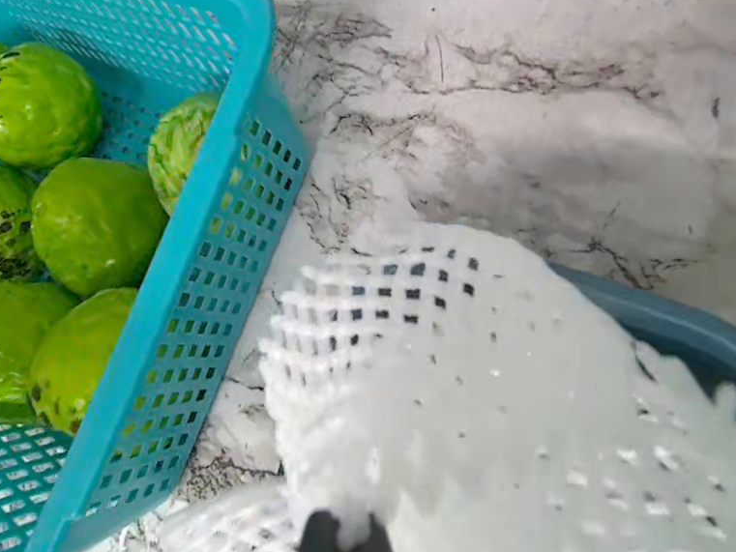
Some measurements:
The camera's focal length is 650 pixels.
- which is nearer, the surface at [230, 21] or the surface at [114, 9]
- the surface at [230, 21]
- What's the camera depth reading for the surface at [262, 413], in meters?
- 0.336 m
- Give an estimate of the distance between the surface at [230, 21] and the surface at [25, 447]. Answer in meters.
- 0.237 m
